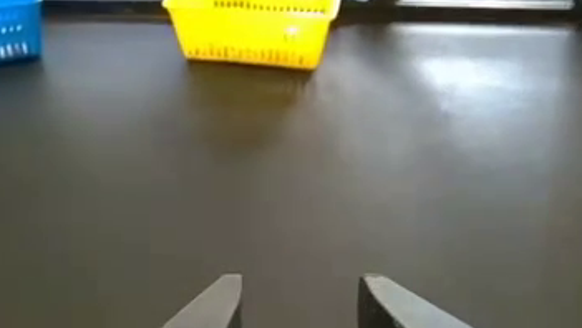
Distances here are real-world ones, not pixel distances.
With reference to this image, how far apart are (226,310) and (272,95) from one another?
0.395 meters

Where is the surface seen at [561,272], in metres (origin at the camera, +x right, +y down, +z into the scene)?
(0.155, 0.064, 0.323)

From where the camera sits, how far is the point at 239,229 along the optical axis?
336 mm

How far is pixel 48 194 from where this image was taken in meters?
0.352

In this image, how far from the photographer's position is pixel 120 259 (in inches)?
12.17

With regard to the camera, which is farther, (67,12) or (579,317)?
(67,12)

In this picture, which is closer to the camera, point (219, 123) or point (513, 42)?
point (219, 123)

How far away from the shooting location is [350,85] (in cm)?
49.0

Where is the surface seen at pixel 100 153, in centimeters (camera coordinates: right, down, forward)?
(-14.4, -0.8, 39.2)

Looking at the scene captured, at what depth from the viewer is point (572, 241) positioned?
346mm

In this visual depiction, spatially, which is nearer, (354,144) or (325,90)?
(354,144)

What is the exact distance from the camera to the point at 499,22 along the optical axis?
0.613m

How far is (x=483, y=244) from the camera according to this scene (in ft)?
1.110

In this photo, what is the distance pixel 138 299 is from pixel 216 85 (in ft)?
0.799

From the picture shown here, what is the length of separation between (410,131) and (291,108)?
9.8 centimetres

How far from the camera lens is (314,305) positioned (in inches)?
11.48

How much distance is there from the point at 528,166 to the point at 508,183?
1.14 inches

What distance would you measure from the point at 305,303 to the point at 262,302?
0.078 feet

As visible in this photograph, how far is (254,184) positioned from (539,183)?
0.649 ft

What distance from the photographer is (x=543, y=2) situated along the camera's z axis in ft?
2.040

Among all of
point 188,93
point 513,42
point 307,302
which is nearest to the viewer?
point 307,302

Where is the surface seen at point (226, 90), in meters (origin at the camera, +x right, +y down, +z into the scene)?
(-0.058, -0.064, 0.475)

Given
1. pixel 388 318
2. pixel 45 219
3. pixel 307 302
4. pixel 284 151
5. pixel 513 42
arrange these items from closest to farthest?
pixel 388 318 → pixel 307 302 → pixel 45 219 → pixel 284 151 → pixel 513 42
